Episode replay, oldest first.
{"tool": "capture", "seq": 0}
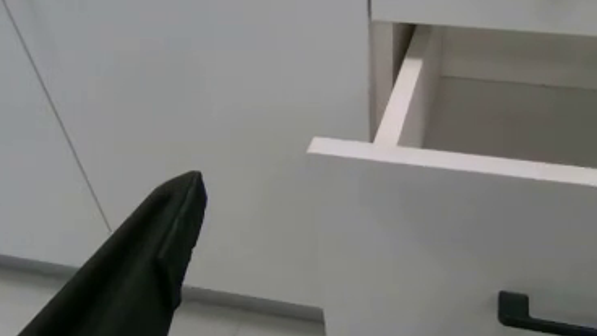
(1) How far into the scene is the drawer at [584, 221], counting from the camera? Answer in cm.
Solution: Around 30 cm
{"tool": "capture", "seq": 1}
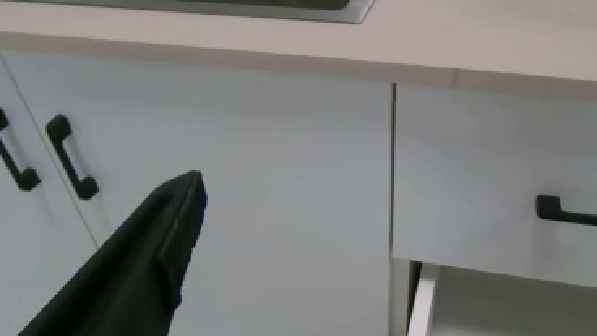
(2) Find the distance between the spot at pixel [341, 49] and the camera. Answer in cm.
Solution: Around 45 cm
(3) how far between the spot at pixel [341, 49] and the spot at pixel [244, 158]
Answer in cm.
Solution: Around 16 cm
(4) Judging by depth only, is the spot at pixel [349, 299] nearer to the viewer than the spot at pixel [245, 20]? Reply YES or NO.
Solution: NO
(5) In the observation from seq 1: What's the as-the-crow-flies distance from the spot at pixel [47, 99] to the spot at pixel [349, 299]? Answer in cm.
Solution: Around 39 cm
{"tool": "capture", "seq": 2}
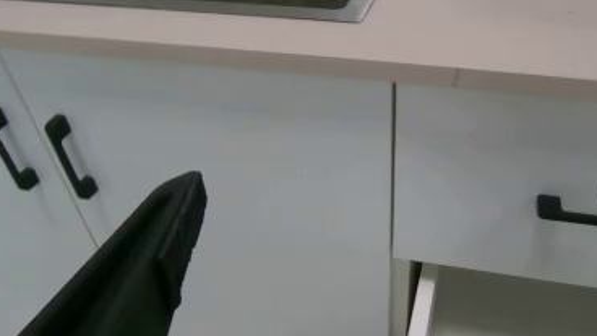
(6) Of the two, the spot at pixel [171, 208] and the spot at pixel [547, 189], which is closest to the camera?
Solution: The spot at pixel [171, 208]
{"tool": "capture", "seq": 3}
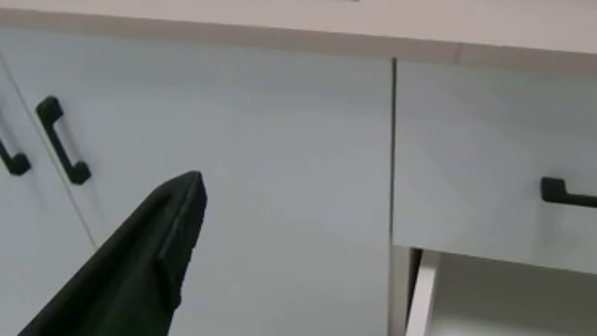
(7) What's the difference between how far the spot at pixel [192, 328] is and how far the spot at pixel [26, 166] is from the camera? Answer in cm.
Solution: Around 12 cm
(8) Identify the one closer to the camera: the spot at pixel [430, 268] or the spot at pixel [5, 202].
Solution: The spot at pixel [430, 268]
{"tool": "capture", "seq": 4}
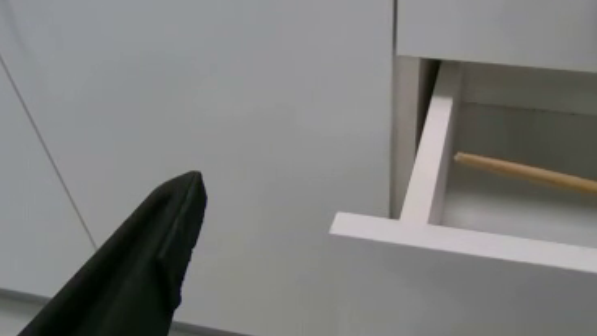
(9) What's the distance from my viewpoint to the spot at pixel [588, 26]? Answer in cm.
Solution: Around 37 cm
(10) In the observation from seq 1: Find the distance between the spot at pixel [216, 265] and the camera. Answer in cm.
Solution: Around 67 cm
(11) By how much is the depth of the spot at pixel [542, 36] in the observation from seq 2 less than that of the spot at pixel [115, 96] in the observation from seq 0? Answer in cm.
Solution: 20 cm
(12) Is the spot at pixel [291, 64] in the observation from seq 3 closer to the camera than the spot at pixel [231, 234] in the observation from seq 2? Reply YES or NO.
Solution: YES
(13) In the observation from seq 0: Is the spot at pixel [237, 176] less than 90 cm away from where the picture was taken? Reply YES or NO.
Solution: YES
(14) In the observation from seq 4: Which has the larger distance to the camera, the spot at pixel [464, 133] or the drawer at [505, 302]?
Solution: The spot at pixel [464, 133]
